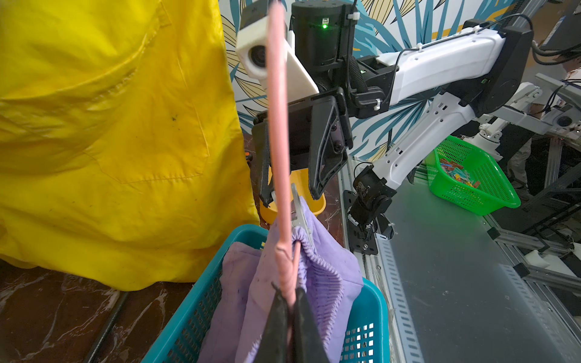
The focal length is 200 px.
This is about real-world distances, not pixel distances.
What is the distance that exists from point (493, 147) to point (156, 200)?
1.514 m

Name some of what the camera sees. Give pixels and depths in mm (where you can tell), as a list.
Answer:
- teal basket (195, 311): 259 mm
- pink hanger (278, 141)

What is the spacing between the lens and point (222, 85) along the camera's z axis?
0.205 metres

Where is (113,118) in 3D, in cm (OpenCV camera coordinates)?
(-18.2, -6.0, 20.8)

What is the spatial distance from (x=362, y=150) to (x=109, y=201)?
761mm

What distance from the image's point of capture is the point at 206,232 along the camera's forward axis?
1.063 feet

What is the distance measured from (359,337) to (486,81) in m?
0.433

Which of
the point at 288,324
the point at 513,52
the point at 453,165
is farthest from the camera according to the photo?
the point at 453,165

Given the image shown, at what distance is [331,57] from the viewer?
23.7 centimetres

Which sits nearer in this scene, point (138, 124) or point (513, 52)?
point (138, 124)

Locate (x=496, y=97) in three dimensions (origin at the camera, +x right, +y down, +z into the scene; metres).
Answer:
(0.346, -0.130, 0.340)

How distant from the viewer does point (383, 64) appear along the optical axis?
0.289 metres

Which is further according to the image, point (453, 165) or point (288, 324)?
point (453, 165)

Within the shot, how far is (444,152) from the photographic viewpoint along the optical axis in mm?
965

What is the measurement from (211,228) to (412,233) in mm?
548

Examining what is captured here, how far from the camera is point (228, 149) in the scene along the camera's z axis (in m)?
0.245

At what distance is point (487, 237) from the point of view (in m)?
0.645

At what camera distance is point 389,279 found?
0.460 m
